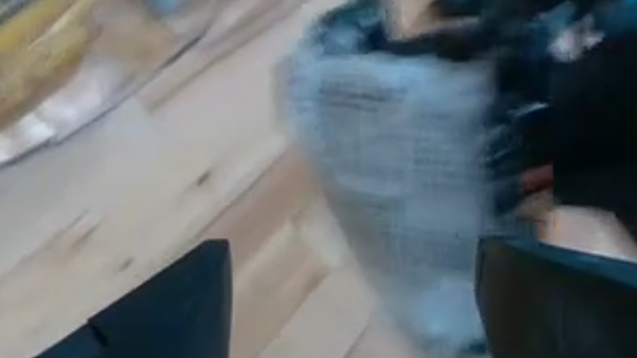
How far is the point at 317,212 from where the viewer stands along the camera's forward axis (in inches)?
18.86

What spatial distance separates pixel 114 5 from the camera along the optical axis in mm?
441

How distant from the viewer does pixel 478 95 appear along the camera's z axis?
0.144 metres

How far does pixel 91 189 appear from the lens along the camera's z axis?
0.390 metres

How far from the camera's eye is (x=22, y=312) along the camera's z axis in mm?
346

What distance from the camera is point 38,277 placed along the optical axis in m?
0.357

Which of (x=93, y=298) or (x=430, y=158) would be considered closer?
(x=430, y=158)

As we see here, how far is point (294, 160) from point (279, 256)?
7.4 centimetres

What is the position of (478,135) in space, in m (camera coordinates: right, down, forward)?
(0.034, -0.009, 0.146)

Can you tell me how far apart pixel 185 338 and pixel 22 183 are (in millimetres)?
330

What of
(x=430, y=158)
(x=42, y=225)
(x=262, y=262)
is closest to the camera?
(x=430, y=158)

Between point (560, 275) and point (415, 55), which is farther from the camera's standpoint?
point (415, 55)

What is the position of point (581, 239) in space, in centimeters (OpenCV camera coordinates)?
(24.6, 5.7, 65.0)

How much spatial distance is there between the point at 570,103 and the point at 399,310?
0.083 meters

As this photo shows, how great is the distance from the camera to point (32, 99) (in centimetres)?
37.4

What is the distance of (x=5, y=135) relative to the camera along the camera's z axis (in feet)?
1.217

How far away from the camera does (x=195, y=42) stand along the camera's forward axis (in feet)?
1.539

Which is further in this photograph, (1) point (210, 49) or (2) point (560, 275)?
(1) point (210, 49)

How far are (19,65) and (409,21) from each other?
0.372 metres

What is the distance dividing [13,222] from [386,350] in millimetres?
257

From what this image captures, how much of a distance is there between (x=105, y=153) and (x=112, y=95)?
0.040m

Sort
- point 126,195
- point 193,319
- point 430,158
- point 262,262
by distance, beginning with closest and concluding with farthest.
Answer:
point 193,319, point 430,158, point 126,195, point 262,262

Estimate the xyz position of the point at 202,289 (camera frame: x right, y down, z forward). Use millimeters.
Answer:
(-14, 13, 83)
